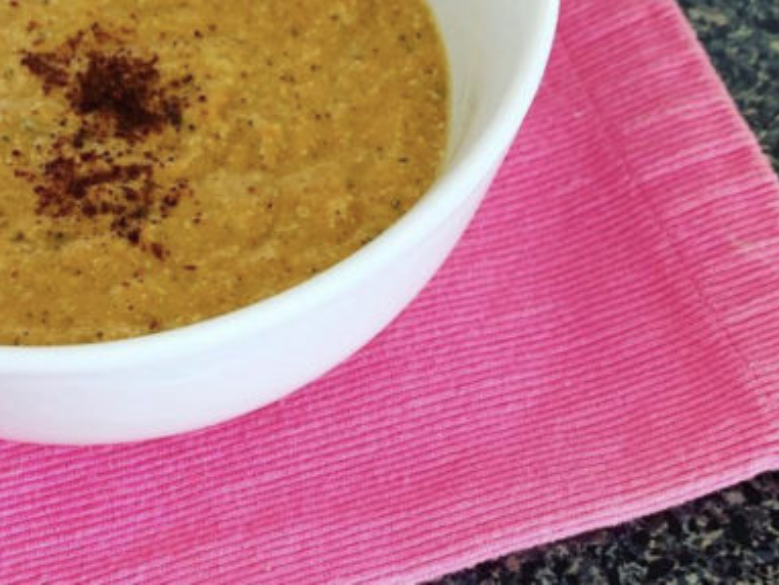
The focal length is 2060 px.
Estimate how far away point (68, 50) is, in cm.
37.8
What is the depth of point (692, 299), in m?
0.36
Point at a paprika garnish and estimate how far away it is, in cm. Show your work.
Pixel: (107, 138)
Opposite edges: (95, 23), (121, 238)
Size in the image = sqrt((121 - 95)^2 + (238 - 23)^2) = 217 px
True size: about 3.8 cm
Distance = focal length * true size / size in the image = 2060 * 3.8 / 217 = 36.1 cm
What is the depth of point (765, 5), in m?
0.42
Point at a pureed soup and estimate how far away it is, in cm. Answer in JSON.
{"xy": [80, 113], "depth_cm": 36.8}
